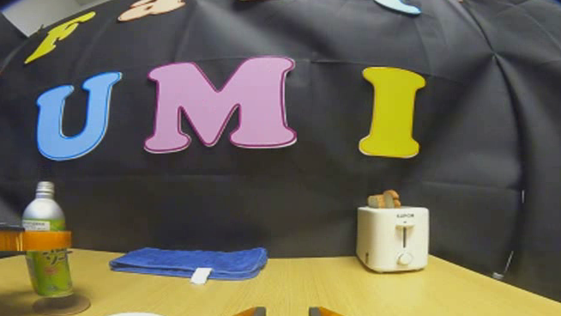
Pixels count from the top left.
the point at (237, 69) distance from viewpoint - 0.593 metres.
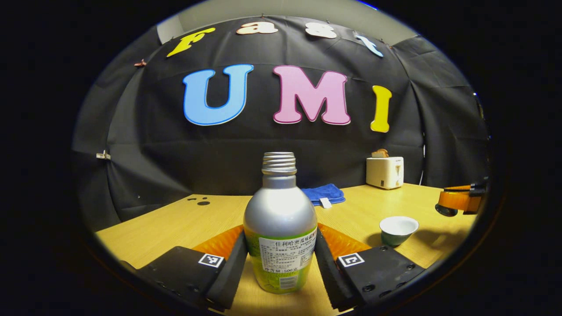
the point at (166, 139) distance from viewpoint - 0.490 metres.
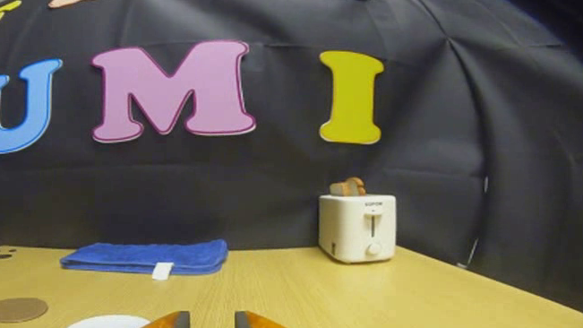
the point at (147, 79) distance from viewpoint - 0.514 metres.
